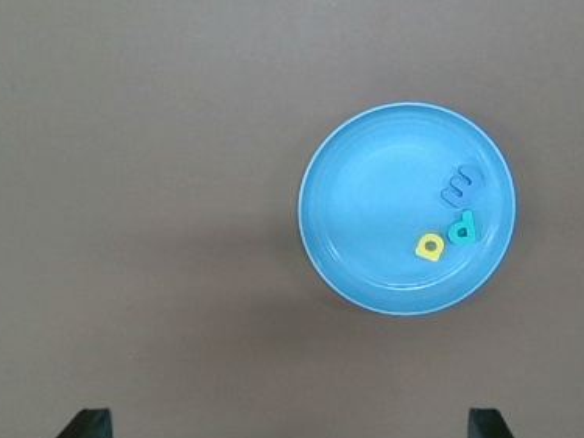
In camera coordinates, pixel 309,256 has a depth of 56 centimetres.
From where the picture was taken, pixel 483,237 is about 56 centimetres away.
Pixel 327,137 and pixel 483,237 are 17 centimetres apart.
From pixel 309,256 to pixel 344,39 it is 20 centimetres.
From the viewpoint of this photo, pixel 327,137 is 53 centimetres away.
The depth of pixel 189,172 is 57 centimetres.
